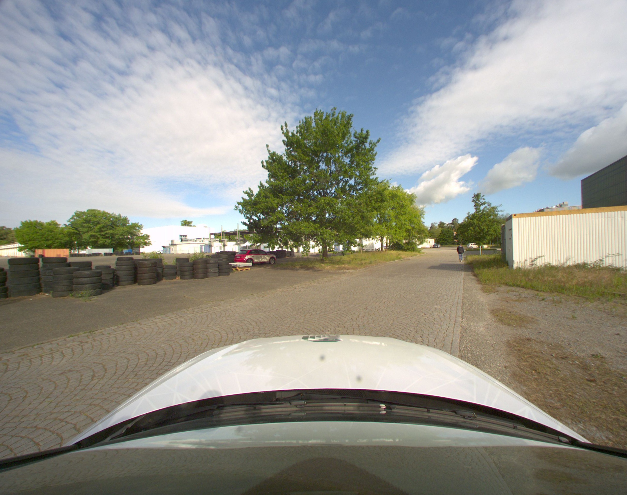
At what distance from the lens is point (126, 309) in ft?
19.4

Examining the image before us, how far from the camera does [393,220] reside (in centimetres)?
3110

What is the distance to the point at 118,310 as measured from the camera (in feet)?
19.2

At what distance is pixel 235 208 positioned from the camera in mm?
14771

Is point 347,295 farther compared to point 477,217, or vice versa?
point 477,217

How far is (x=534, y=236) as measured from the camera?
1043cm

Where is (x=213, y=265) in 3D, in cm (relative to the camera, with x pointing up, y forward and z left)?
(-106, 1297, 579)

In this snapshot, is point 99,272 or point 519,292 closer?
point 519,292

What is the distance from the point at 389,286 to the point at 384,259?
13.6m

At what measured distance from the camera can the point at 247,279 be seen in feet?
37.4

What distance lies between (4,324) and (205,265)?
777 centimetres

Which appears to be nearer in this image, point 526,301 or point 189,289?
point 526,301

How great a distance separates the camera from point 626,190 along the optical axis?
25620 mm

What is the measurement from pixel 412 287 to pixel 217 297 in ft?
21.5

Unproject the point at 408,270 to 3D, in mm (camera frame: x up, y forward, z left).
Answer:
(-1475, 14322, -5512)

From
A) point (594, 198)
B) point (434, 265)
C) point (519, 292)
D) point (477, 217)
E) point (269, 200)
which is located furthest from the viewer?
point (477, 217)

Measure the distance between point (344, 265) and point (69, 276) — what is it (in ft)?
43.1

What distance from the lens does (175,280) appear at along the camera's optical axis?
1140 cm

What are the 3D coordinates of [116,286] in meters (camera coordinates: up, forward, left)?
(-1.64, 9.77, 8.40)

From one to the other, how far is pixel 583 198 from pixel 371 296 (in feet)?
156

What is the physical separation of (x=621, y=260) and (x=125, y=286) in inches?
777

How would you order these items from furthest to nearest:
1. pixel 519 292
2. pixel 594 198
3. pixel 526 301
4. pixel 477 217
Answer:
1. pixel 477 217
2. pixel 594 198
3. pixel 519 292
4. pixel 526 301

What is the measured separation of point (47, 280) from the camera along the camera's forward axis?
8.42 meters
